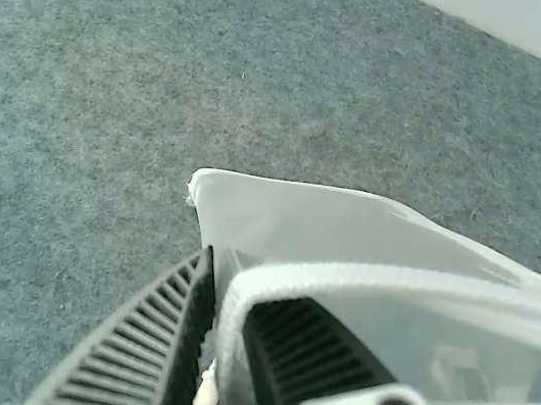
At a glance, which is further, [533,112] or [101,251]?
[533,112]

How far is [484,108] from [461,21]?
101 millimetres

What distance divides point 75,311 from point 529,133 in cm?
38.8

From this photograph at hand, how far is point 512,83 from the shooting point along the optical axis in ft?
1.411

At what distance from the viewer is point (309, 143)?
37.0cm

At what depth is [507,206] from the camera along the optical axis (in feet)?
1.215

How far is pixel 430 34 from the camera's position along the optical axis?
17.36 inches

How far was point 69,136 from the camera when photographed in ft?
1.082

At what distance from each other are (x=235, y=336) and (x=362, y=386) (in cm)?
4.1

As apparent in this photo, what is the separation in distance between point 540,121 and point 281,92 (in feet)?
0.763

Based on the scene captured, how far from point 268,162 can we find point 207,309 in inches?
9.35

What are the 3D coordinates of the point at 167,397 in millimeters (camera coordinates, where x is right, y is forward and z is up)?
(-19, 85, -37)

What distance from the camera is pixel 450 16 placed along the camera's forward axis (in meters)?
0.453

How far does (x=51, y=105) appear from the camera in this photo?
1.110 feet

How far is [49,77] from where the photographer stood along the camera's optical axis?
349 millimetres

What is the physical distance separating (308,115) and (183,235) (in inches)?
5.82

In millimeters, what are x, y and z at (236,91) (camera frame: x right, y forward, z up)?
(-28, 380, 92)

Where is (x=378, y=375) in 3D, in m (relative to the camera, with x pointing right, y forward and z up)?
(0.020, 0.087, -0.033)

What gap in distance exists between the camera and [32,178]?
1.011ft
